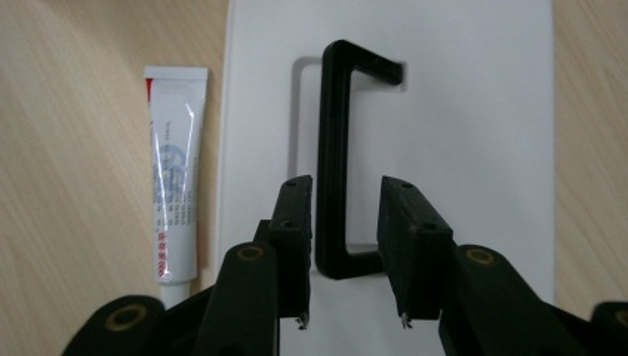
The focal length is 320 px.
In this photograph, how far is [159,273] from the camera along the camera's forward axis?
0.529ft

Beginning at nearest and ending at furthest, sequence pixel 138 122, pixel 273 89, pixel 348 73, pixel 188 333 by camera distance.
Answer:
pixel 188 333, pixel 348 73, pixel 273 89, pixel 138 122

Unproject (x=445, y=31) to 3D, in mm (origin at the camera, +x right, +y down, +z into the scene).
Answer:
(70, -77, 170)

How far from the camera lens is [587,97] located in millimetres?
199

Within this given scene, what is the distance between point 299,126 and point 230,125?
35 millimetres

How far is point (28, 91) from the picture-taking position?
0.182 meters

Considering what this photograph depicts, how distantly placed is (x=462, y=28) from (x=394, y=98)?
0.054 m

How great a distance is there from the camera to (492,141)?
6.71 inches

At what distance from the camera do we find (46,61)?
18.4cm

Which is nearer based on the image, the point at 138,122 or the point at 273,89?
the point at 273,89

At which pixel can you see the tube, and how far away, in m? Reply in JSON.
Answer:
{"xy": [175, 178], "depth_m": 0.168}

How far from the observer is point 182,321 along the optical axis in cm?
6.3

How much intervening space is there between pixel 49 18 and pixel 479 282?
9.79 inches

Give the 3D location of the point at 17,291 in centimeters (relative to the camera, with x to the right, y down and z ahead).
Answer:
(-16.3, 6.3, 17.7)

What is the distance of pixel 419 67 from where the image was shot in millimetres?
169

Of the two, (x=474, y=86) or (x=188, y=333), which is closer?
(x=188, y=333)

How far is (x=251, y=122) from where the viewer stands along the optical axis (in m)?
0.163

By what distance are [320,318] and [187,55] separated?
0.546 feet
